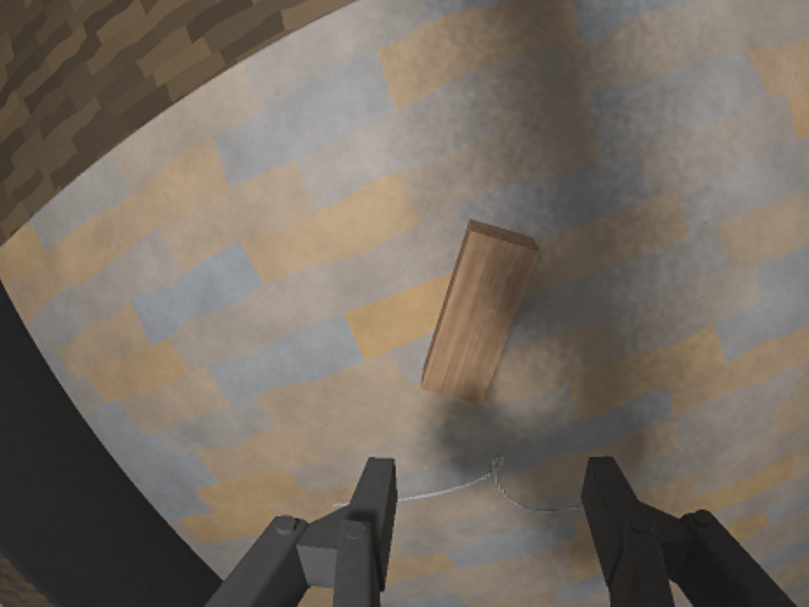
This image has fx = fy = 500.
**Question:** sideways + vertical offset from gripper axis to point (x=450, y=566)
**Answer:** Move the gripper 0.015 m left and 0.354 m down.

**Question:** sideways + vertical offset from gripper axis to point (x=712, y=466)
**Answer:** Move the gripper 0.244 m right and 0.221 m down.

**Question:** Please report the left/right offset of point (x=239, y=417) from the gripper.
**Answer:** Maybe 0.203 m left.

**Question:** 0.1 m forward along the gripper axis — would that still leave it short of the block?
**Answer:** Yep

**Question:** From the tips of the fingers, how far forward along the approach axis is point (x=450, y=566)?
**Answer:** Point (x=450, y=566) is 0.253 m ahead.

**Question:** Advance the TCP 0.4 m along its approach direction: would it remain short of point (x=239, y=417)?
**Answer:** Nope

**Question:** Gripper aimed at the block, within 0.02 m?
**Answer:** Nope

